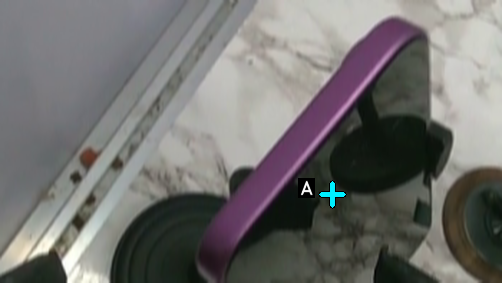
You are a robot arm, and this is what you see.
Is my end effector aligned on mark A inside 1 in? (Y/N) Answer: N
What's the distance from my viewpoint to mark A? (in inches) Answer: 5.1 in
